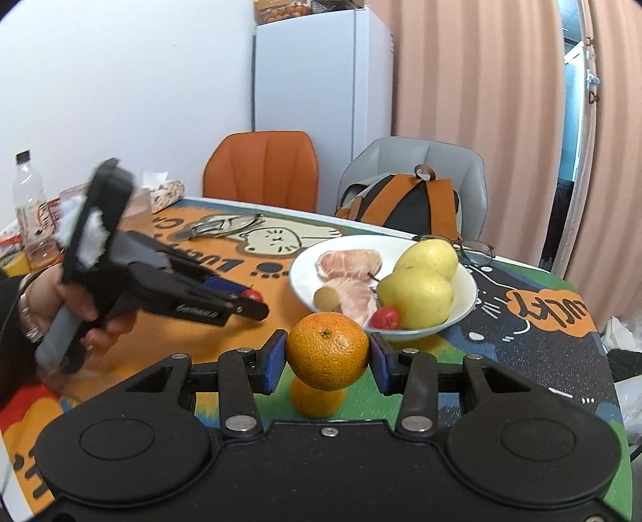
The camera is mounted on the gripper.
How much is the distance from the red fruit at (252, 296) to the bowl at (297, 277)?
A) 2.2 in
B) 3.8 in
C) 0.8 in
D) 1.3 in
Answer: A
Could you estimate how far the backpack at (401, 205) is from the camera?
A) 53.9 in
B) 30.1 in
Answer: B
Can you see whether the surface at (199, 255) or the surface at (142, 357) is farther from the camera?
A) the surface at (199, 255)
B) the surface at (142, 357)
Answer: A
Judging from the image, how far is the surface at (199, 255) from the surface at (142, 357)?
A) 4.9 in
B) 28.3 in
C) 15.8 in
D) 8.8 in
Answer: D
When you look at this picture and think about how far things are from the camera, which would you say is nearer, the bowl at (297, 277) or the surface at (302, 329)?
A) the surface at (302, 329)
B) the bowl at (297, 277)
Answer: A
